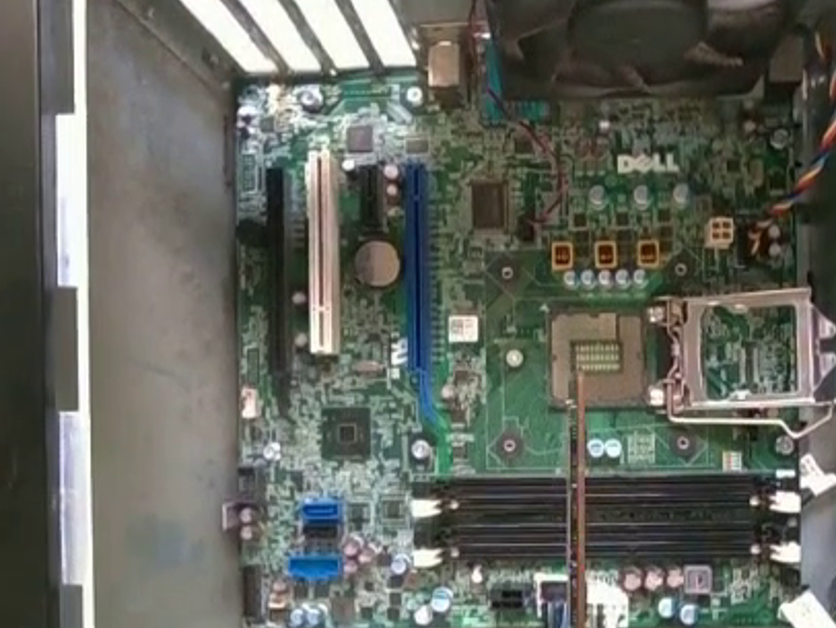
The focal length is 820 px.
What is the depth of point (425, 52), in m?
0.339
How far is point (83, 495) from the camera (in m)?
0.210
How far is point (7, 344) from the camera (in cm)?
20.4
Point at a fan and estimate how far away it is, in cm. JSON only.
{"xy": [639, 11], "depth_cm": 24.0}
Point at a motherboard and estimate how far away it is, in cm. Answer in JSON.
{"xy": [458, 256], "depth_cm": 35.5}
